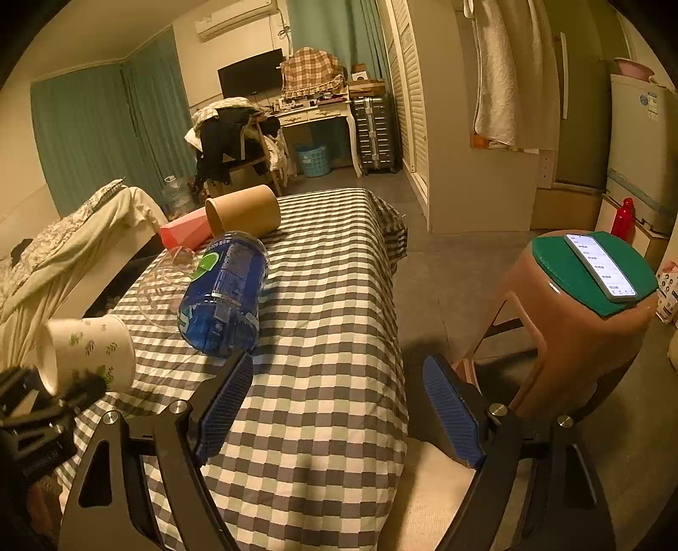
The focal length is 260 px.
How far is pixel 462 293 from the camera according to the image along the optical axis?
0.915 metres

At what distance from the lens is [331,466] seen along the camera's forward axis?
12.2 cm

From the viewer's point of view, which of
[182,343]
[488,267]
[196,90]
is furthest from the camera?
[196,90]

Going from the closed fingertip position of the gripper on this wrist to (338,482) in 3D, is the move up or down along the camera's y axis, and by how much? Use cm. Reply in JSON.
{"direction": "down", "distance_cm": 7.2}

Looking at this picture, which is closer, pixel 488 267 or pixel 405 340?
pixel 405 340

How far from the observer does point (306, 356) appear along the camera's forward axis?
190 millimetres

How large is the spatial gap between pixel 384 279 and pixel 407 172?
195.2 cm

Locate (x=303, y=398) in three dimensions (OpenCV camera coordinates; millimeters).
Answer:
(-23, 76, 162)

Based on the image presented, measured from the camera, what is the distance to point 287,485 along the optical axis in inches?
4.55

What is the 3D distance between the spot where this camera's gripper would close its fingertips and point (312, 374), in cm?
5.7

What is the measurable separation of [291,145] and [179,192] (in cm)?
129.1

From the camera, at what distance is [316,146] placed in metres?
2.322

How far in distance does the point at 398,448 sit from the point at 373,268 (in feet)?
0.581

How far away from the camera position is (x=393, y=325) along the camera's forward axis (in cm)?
25.2

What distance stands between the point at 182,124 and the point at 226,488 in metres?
3.575

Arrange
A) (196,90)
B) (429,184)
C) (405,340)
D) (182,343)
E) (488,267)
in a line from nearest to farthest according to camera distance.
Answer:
1. (182,343)
2. (405,340)
3. (488,267)
4. (429,184)
5. (196,90)

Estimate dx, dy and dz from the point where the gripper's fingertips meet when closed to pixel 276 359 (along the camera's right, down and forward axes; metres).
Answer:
(-0.049, 0.021, 0.062)

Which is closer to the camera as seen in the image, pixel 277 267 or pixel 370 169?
pixel 277 267

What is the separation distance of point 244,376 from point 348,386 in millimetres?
83

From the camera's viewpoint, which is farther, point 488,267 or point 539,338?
point 488,267

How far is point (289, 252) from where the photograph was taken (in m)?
0.322

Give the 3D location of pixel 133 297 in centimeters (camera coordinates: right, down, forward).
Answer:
(-31.9, 1.9, 31.5)

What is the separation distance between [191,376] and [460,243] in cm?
124.1

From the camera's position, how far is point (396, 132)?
6.577ft

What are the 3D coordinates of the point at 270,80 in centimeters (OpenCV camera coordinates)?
(-66.9, -203.4, 195.0)

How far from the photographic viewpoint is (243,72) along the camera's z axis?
1883 mm

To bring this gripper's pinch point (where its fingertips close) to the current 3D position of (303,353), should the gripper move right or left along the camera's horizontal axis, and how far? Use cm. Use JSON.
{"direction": "left", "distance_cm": 2.7}
